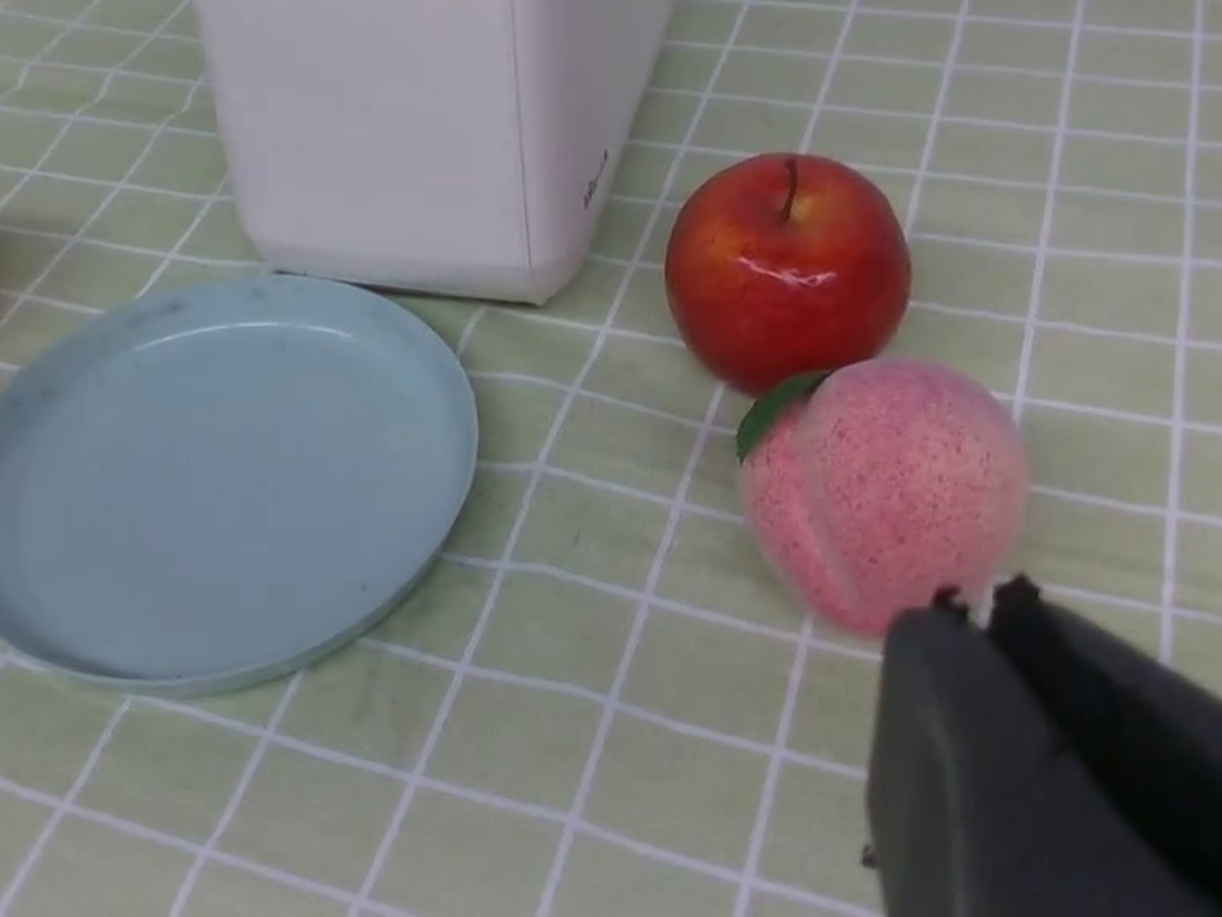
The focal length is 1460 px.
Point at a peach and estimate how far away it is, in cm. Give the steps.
Location: (881, 489)
Edges: (770, 557), (1015, 429)
Apparent span = √((1015 - 770)² + (557 - 429)²) = 276 px
True span ≈ 7.7 cm
Depth = focal length × true span / apparent span = 1460 × 7.7 / 276 = 40.7 cm
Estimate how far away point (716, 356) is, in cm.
50.0
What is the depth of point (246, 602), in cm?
48.6
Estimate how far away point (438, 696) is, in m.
0.452
